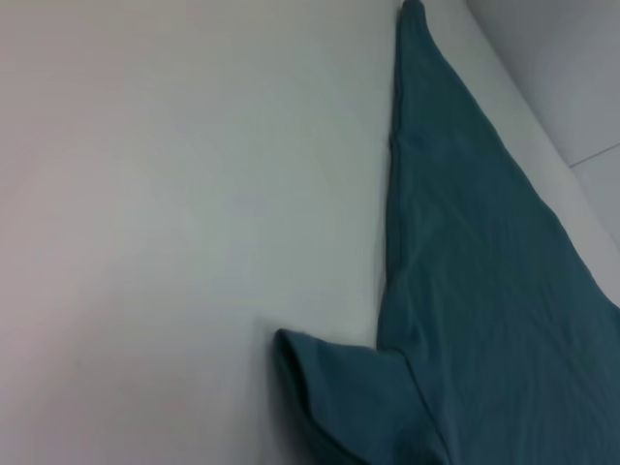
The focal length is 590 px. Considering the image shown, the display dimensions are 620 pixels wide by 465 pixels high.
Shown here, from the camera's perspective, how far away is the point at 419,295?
32.0 centimetres

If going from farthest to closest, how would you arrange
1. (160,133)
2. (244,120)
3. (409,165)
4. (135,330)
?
1. (409,165)
2. (244,120)
3. (160,133)
4. (135,330)

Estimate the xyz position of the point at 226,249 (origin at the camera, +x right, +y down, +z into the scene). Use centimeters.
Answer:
(-2.9, 0.5, 22.0)

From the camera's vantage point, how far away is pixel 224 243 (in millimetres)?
220

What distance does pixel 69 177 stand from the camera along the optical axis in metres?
0.176

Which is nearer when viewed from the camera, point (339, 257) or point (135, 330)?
point (135, 330)

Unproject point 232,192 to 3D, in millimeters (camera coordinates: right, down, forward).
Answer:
(-28, -18, 237)

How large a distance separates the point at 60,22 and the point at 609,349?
2.151ft

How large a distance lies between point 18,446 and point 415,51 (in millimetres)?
467

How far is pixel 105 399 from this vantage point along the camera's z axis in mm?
156

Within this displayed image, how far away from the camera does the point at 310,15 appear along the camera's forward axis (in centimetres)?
38.1

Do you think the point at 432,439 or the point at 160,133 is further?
the point at 432,439

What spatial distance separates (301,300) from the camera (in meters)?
0.245

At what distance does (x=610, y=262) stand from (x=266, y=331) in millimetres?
883

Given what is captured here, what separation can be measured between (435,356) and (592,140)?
2.611 ft

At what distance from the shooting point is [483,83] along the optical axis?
0.727 metres

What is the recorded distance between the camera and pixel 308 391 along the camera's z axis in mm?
217

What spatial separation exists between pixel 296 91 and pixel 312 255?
0.104 metres

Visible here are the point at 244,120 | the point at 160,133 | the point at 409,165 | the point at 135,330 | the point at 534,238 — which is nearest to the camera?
the point at 135,330

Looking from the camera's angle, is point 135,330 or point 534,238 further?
point 534,238

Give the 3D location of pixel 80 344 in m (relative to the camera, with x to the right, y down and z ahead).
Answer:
(-0.059, 0.028, 0.157)

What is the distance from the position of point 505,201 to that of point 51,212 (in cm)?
47.7

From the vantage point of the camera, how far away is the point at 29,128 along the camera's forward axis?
6.79 inches
